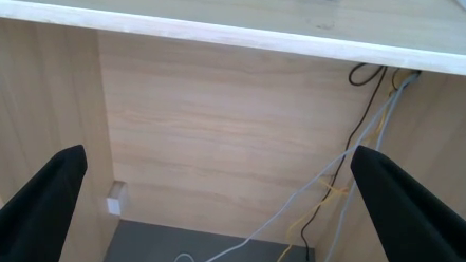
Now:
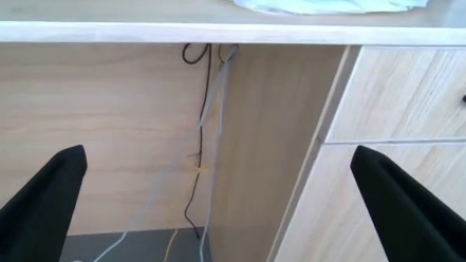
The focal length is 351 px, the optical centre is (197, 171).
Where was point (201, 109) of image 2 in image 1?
[352, 131]
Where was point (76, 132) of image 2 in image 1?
[219, 134]
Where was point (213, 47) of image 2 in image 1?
[388, 71]
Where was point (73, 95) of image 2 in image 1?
[231, 99]
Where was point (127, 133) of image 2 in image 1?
[268, 143]
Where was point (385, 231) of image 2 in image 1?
on the gripper
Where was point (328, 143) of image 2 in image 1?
out of view
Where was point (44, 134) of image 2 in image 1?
[191, 131]
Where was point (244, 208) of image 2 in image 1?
hidden
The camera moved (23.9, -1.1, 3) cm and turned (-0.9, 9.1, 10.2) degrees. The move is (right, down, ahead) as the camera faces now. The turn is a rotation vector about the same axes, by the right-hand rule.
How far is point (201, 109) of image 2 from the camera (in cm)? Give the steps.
Match in image 1: (352, 131)
Lens distortion: small
With the camera's turn undone = (352, 131) rotated by (0.9, -9.1, -10.2) degrees = (280, 107)
Disparity in x = 280 − 201 = 79 px
Pixels from centre = 280 − 197 = 83 px
Depth = (focal length × move right − pixels from centre × move ahead) / disparity = (351 × 23.9 − 83 × 3) / 79 = (8388.9 − 249) / 79 = 8139.9 / 79 = 103.0 cm
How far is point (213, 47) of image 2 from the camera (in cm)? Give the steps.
Match in image 1: (388, 71)
Lens distortion: small
With the camera's turn undone = (388, 71) rotated by (0.9, -9.1, -10.2) degrees = (303, 46)
Disparity in x = 303 − 213 = 90 px
Pixels from centre = 303 − 197 = 106 px
Depth = (focal length × move right − pixels from centre × move ahead) / disparity = (351 × 23.9 − 106 × 3) / 90 = (8388.9 − 318) / 90 = 8070.9 / 90 = 89.7 cm
